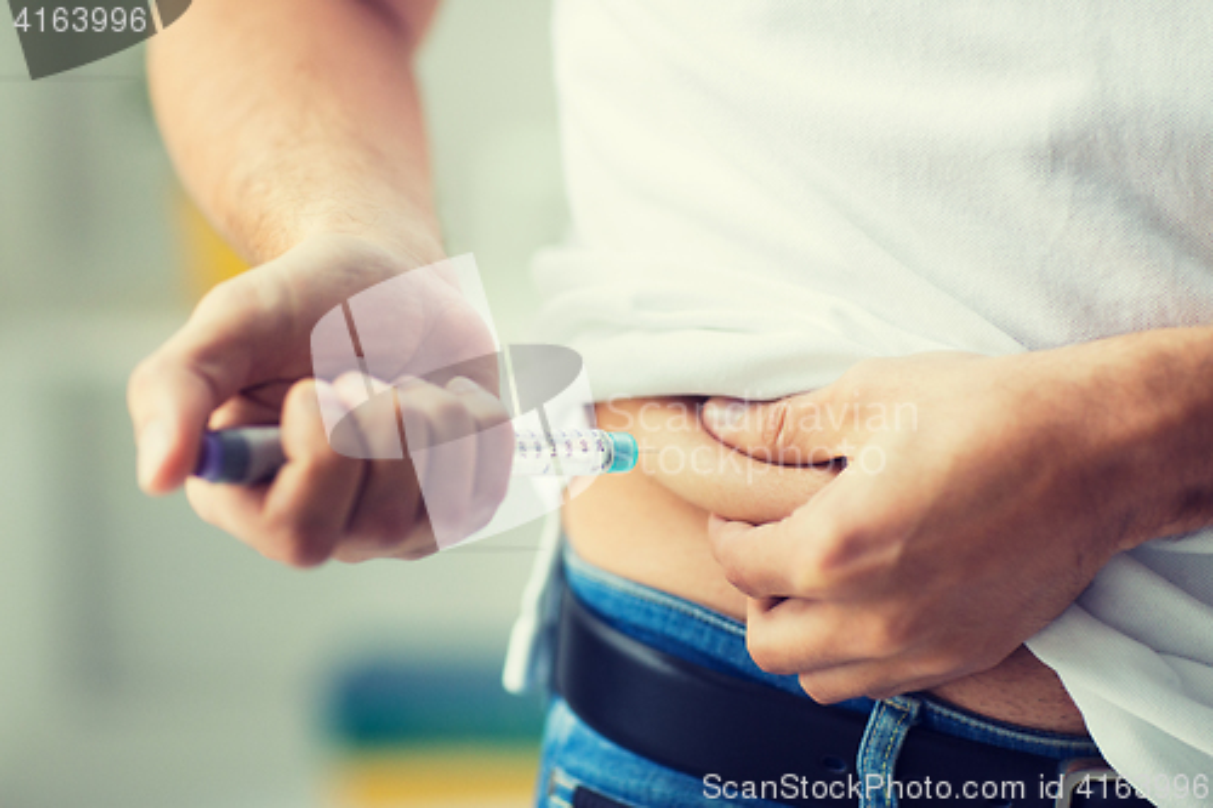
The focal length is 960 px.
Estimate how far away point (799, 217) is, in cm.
40.6
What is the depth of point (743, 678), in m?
0.406
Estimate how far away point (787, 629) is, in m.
0.359
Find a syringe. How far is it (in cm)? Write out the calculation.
Pixel: (530, 452)
Endpoints: (200, 457), (636, 452)
Apparent size = √((636 − 200)² + (457 − 452)²) = 436 px
Actual size ≈ 15.0 cm
Depth = focal length × actual size ÷ apparent size = 960 × 15.0 ÷ 436 = 33.0 cm
